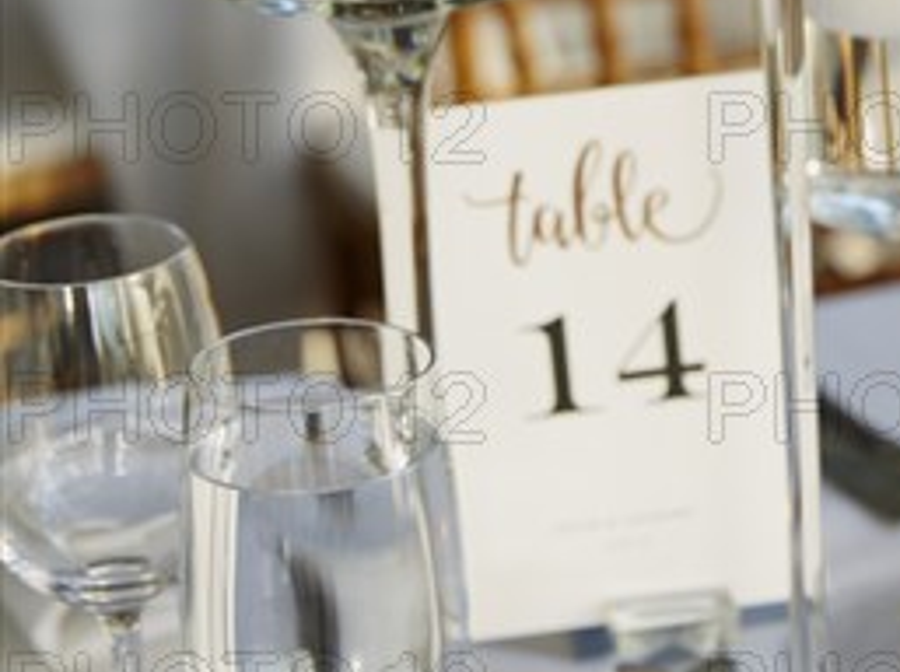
please estimate depth for the table number card at 607,348
(in feet) Number only. 4.7
Depth comparison between the surface at 155,547 and the silverware at 894,474: which is farther? silverware at 894,474
how far between the table number card at 607,348 and the silverware at 894,474
(in feet) Number only. 0.5
How far apart, point to point, are the surface at 527,145 and the surface at 134,386? (in feet) Number only. 0.5
Let me know the depth of the surface at 134,386. (in feet) Number only. 4.3
does the camera sit more than 2 feet from the surface at 50,337
Return a boolean. true
Tell me the distance between the camera and the surface at 527,145. (in feet) Number only. 4.6
